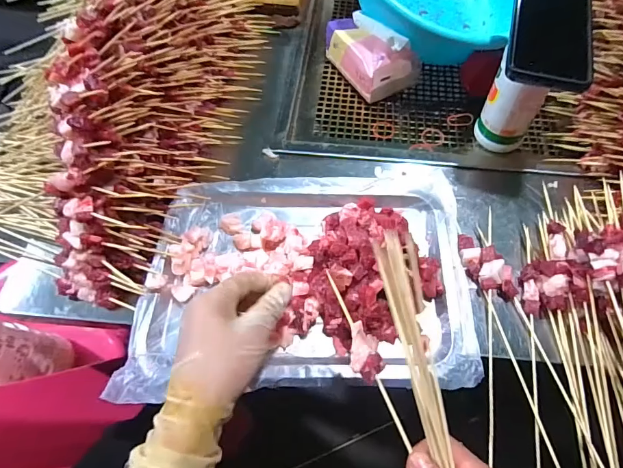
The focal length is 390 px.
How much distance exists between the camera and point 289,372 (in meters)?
0.363

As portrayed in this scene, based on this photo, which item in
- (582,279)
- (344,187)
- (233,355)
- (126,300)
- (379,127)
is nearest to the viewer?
(233,355)

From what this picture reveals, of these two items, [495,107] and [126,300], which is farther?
[495,107]

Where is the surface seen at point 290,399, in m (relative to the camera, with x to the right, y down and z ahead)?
(-0.039, 0.352, 0.872)

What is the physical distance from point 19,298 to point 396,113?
0.490 meters

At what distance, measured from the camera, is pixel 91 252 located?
15.79 inches

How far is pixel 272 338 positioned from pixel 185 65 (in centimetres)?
35.0

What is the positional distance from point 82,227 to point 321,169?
25.2cm

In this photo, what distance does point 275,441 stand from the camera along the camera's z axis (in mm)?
846

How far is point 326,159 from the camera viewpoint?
48.7 centimetres

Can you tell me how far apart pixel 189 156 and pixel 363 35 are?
282mm

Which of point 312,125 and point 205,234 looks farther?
point 312,125

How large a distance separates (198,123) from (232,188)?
10.2 cm

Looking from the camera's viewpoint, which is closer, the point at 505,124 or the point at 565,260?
the point at 565,260

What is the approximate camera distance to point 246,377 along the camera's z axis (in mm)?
280

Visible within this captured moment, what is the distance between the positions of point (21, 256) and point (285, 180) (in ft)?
0.958

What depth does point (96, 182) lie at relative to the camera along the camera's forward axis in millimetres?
403

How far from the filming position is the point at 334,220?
16.48 inches

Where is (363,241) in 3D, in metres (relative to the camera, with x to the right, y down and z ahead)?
(0.053, 0.007, 0.384)

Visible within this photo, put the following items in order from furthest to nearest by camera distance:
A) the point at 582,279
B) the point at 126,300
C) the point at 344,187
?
the point at 344,187, the point at 126,300, the point at 582,279

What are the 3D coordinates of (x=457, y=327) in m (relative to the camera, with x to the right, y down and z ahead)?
(0.143, 0.090, 0.372)

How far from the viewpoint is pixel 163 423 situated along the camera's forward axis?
26.8cm

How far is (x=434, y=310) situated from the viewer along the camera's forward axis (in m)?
0.389
